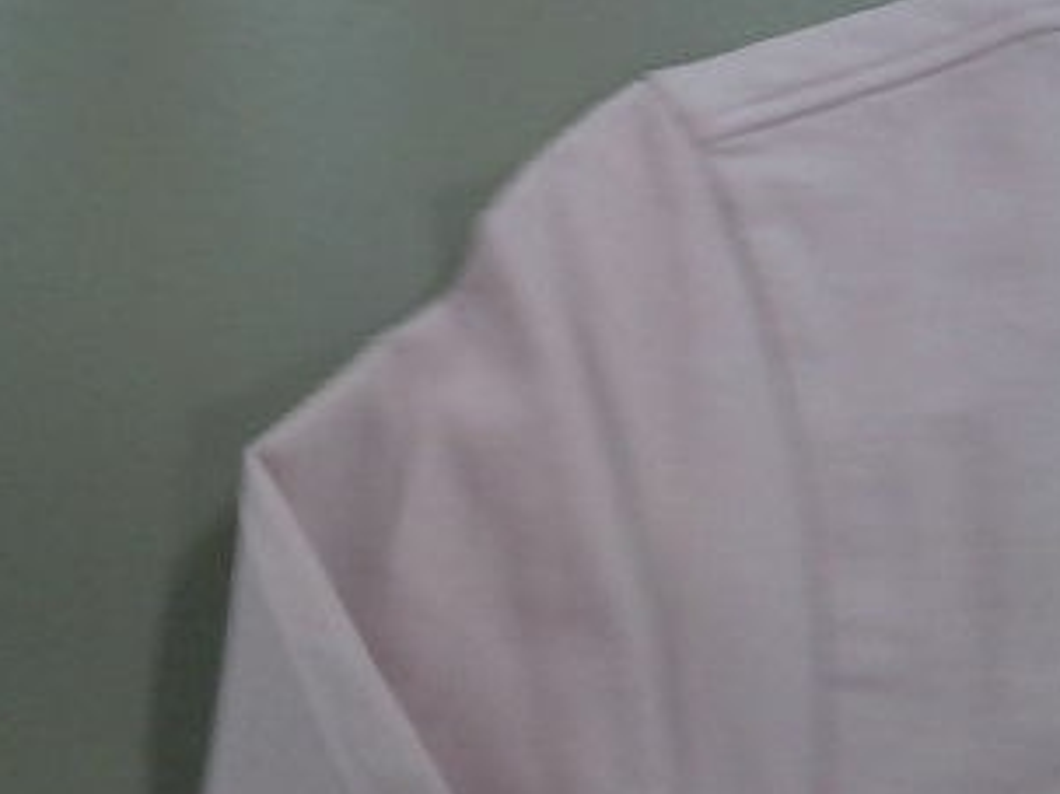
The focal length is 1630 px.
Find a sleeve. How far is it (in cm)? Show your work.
Position in the image: (505, 757)
Edge pixels: (235, 563), (791, 578)
Span in the image = √((791 - 235)² + (578 - 563)²) = 556 px
Real span ≈ 8.3 cm
Depth = focal length · real span / span in the image = 1630 · 8.3 / 556 = 24.3 cm
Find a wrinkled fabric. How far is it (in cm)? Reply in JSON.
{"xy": [904, 585], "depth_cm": 24.3}
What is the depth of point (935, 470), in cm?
25.1
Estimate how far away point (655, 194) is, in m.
0.269
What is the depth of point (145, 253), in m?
0.264
